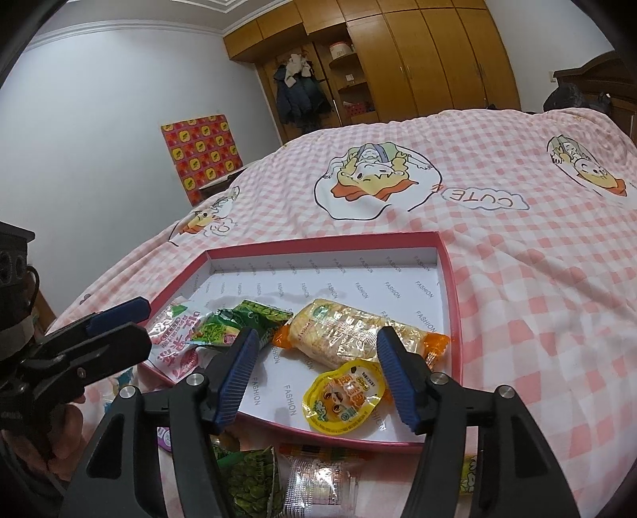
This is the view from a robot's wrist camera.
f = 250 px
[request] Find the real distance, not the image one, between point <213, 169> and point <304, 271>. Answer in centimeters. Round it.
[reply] 225 cm
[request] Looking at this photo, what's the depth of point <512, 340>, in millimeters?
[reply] 107 mm
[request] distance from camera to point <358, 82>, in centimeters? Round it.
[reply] 222 cm
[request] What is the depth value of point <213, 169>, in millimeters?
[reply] 2053 mm
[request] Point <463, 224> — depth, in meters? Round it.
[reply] 0.25 m
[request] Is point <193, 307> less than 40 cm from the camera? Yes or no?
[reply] yes
